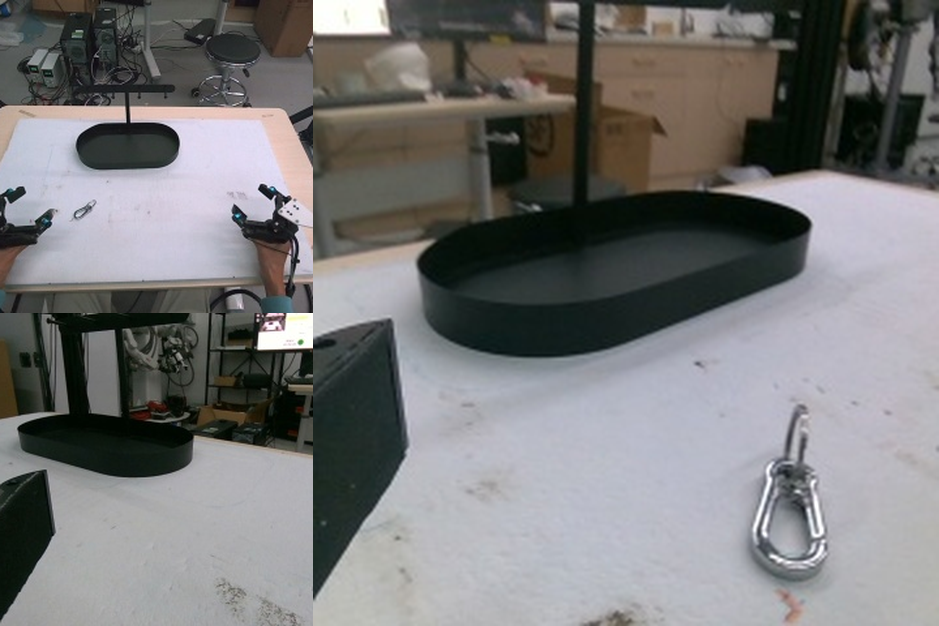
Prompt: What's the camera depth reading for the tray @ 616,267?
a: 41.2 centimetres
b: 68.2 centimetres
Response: a: 41.2 centimetres

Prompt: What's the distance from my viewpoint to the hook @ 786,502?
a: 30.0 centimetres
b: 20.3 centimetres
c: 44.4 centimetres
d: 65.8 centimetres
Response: b: 20.3 centimetres

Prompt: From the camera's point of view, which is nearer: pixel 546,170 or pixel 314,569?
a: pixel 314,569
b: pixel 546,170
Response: a: pixel 314,569

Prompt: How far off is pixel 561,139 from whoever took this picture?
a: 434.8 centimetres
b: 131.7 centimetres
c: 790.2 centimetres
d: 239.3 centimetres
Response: d: 239.3 centimetres

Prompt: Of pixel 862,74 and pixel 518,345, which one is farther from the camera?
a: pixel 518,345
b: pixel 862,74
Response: b: pixel 862,74

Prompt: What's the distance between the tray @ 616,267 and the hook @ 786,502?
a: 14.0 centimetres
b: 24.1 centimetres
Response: b: 24.1 centimetres

